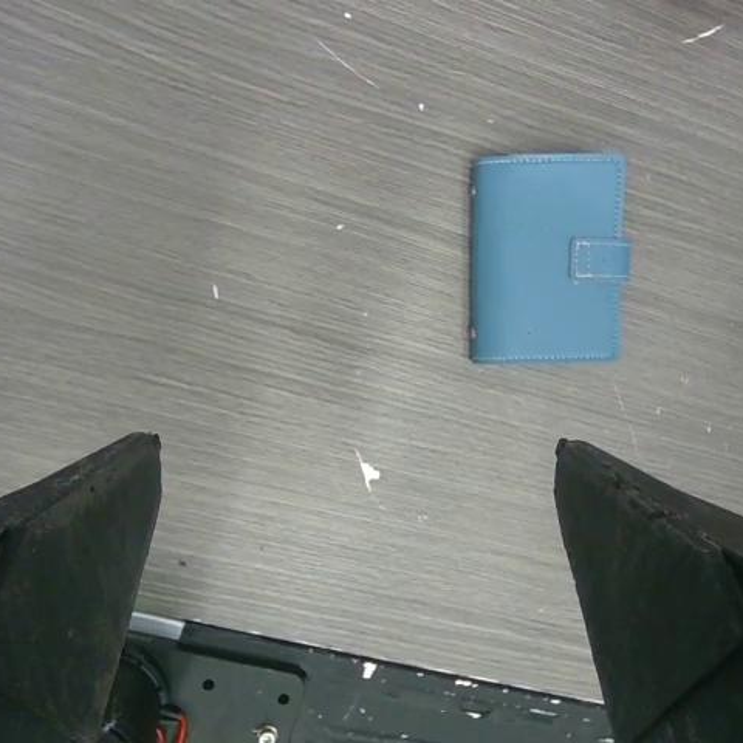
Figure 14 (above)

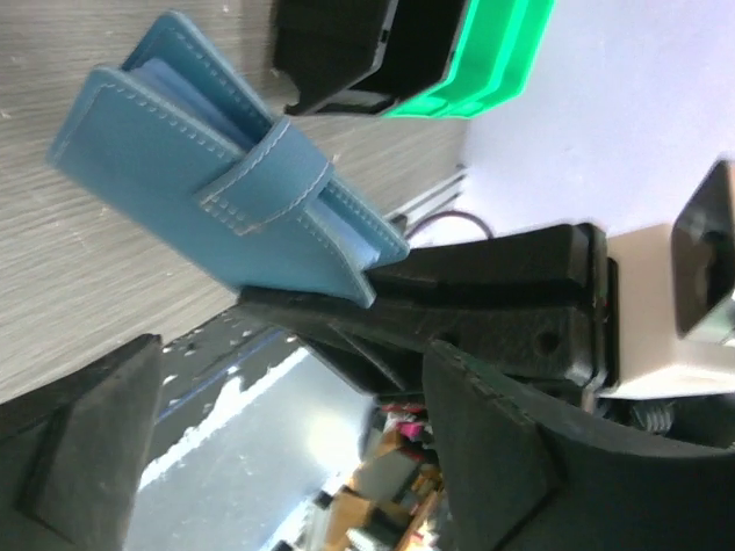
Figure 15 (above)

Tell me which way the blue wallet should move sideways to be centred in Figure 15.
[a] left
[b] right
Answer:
b
